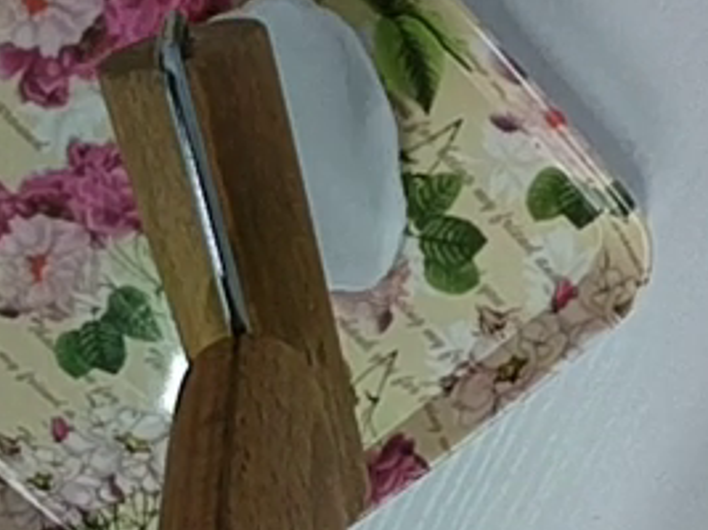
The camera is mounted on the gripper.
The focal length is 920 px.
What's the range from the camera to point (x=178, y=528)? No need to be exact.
10 centimetres
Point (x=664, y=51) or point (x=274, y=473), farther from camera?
point (x=664, y=51)
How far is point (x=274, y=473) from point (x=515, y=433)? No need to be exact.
17 centimetres
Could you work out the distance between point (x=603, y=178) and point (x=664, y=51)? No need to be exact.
4 centimetres
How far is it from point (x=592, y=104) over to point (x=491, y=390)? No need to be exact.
8 centimetres
